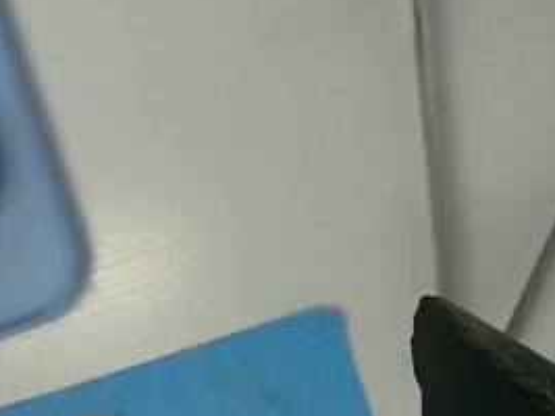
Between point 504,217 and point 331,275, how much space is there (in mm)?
89

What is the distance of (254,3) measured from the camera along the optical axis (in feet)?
1.39

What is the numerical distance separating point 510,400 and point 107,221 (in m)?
0.35

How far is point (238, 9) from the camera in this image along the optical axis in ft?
1.39

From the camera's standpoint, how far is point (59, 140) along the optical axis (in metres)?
0.43

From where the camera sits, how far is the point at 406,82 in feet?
1.37

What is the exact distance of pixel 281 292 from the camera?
0.42 metres

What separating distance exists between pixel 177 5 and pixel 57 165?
4.17 inches

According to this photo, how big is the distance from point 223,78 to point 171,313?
0.12 m

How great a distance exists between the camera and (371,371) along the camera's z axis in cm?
41.6

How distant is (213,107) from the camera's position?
0.42 m

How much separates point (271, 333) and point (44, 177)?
0.14m

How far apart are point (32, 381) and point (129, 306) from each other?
6.8cm

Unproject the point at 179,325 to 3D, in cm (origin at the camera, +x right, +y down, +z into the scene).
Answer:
(-5.1, 6.1, 42.4)

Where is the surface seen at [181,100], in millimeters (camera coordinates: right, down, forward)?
(-50, -56, 425)

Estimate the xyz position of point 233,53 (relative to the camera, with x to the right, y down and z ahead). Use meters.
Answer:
(-0.023, -0.080, 0.423)

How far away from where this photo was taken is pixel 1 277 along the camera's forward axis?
430 millimetres

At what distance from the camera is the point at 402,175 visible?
41.6 cm
